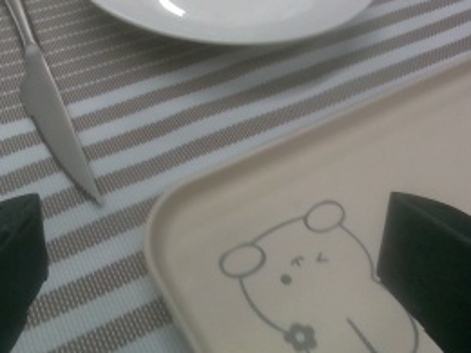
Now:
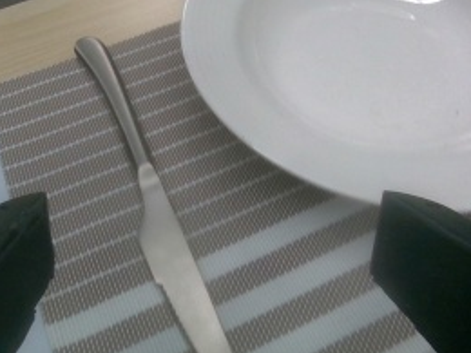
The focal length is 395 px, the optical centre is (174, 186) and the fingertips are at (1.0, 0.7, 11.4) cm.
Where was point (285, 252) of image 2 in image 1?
[138, 99]
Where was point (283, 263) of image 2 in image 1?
[136, 105]
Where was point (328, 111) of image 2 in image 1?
[187, 14]
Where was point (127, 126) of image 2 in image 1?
[21, 24]
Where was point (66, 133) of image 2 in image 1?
out of view
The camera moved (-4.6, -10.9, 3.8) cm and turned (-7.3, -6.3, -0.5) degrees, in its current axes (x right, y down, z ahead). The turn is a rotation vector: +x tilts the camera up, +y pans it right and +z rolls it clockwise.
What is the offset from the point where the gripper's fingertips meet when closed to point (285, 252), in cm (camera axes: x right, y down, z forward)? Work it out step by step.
Same point in image 1: (138, 99)
Lens distortion: small
Corrected for the turn = (138, 99) rotated by (7.3, 6.3, 0.5) degrees = (182, 45)
Parallax in y = 45 - 252 = -207 px
Pixels from centre = 45 - 186 = -141 px
Depth = (focal length * move down - pixels from centre * move ahead) / parallax = (395 * (-10.9) - (-141) * 3.8) / (-207) = (-4305.5 - (-535.8)) / (-207) = -3769.7 / (-207) = 18.2 cm
Right of the camera = (x - centre x) * depth / focal length = (285 - 174) * 18.2 / 395 = 5.1 cm
Down from the camera = (y - centre y) * depth / focal length = (252 - 186) * 18.2 / 395 = 3.0 cm
From the fingertips = (right, down, depth) - fingertips = (5.1, 3.0, 18.2) - (1.0, 0.7, 11.4) = (4.1, 2.3, 6.8) cm
Would the fingertips close on that exact spot? no
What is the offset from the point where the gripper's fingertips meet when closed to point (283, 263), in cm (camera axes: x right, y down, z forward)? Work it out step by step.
Same point in image 1: (136, 105)
Lens distortion: small
Corrected for the turn = (136, 105) rotated by (7.3, 6.3, 0.5) degrees = (180, 51)
Parallax in y = 51 - 263 = -212 px
Pixels from centre = 51 - 186 = -135 px
Depth = (focal length * move down - pixels from centre * move ahead) / parallax = (395 * (-10.9) - (-135) * 3.8) / (-212) = (-4305.5 - (-513)) / (-212) = -3792.5 / (-212) = 17.9 cm
Right of the camera = (x - centre x) * depth / focal length = (283 - 174) * 17.9 / 395 = 4.9 cm
Down from the camera = (y - centre y) * depth / focal length = (263 - 186) * 17.9 / 395 = 3.5 cm
From the fingertips = (right, down, depth) - fingertips = (4.9, 3.5, 17.9) - (1.0, 0.7, 11.4) = (3.9, 2.8, 6.5) cm
Would the fingertips close on that exact spot? no
